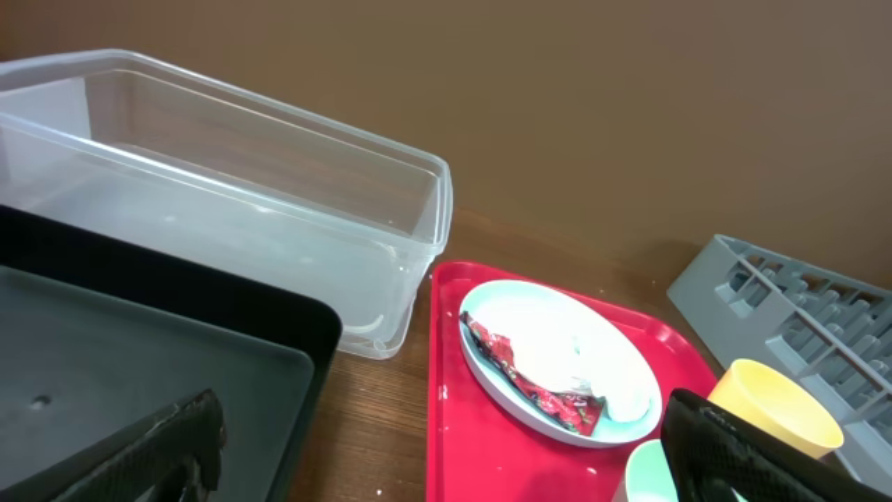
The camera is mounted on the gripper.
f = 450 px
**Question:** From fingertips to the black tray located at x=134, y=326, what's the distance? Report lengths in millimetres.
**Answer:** about 271 millimeters

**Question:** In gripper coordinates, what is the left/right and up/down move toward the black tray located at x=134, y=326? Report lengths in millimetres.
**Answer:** 196 millimeters to the left, 94 millimeters down

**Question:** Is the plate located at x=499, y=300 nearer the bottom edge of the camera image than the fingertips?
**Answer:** no

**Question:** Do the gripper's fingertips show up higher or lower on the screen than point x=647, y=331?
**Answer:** lower

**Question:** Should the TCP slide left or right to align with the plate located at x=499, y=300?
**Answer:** right

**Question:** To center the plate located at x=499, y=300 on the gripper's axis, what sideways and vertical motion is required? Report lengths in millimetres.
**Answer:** 51 millimeters to the right, 160 millimeters down

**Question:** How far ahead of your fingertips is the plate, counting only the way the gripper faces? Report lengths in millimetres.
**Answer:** about 299 millimeters

